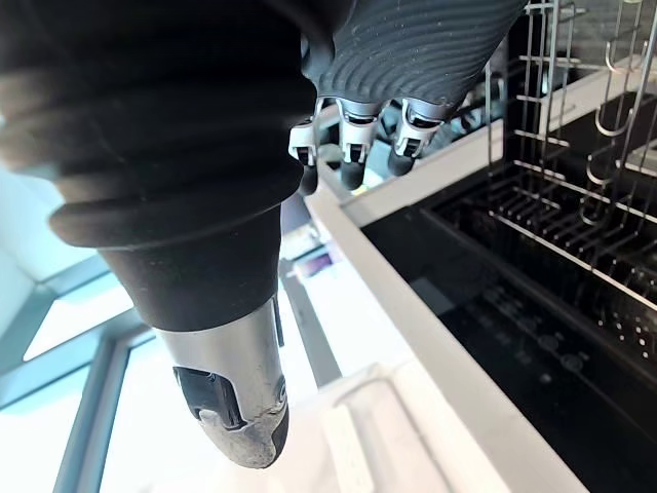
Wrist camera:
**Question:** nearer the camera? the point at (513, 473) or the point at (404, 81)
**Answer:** point at (404, 81)

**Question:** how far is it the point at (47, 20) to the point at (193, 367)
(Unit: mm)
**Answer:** 60

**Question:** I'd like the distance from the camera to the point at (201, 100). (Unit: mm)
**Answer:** 47

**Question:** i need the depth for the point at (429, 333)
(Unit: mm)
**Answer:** 313

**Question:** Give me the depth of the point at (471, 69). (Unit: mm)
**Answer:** 95

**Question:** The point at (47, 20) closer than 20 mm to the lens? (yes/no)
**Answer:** No

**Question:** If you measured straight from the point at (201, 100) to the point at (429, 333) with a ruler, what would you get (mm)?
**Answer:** 310

